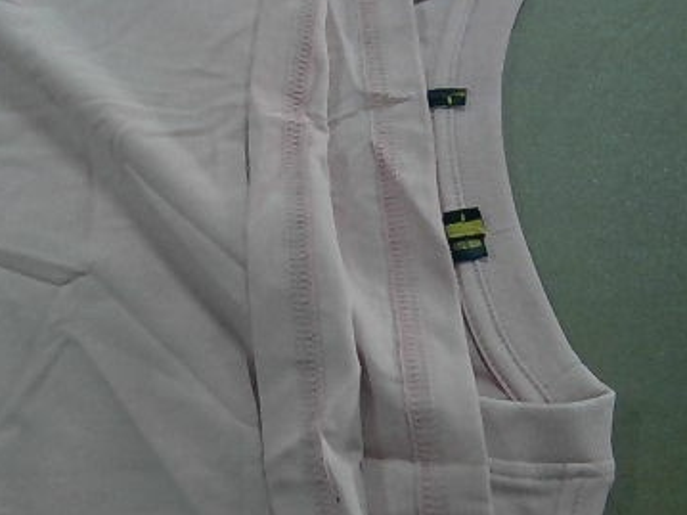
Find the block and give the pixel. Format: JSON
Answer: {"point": null}
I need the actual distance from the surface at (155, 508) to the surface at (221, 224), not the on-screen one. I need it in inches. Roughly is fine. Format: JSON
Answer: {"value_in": 4}
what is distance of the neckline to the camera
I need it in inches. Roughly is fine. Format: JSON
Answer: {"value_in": 11}
